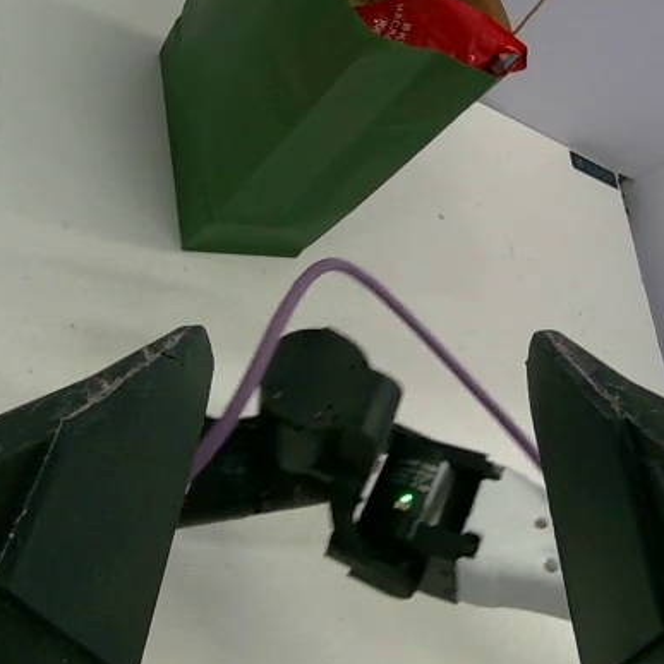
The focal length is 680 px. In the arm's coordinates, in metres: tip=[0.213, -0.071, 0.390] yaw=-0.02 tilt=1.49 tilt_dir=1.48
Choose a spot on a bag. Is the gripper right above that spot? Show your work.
Bag: pixel (297, 107)
Where the gripper would land: (7, 566)
Gap right in the picture ≈ 0.059 m
Gap up in the picture ≈ 0.256 m
Picture right, in the arm's axes = (cos(yaw), sin(yaw)) = (cos(-0.02), sin(-0.02)) = (1.000, -0.020)
Picture up, in the arm's axes = (-sin(yaw), cos(yaw)) = (0.020, 1.000)
Move = gap right * picture right + gap up * picture up = 0.059 * (1.000, -0.020) + 0.256 * (0.020, 1.000) = (0.064, 0.255) m
New position = tip + move = (0.213, -0.071) + (0.064, 0.255) = (0.277, 0.184) m
Length of the move = sqrt(0.064^2 + 0.255^2) = 0.263 m
Lined up (within 0.02 m)? 0.263 >= 0.02, so no
